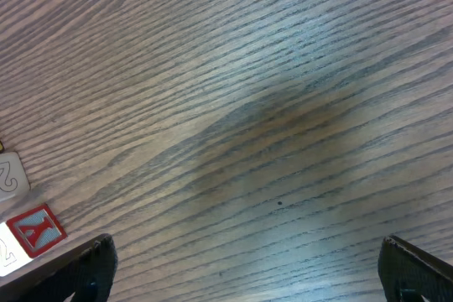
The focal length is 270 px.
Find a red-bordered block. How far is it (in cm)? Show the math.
Pixel: (39, 231)
Edges: (25, 212), (49, 248)
Apparent span = √((49 − 25)² + (248 − 212)²) = 43 px
Real span ≈ 2.9 cm
Depth = focal length × real span ÷ apparent span = 270 × 2.9 ÷ 43 = 18.2 cm
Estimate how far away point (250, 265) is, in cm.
17.8
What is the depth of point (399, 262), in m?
0.082
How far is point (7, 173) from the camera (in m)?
0.182
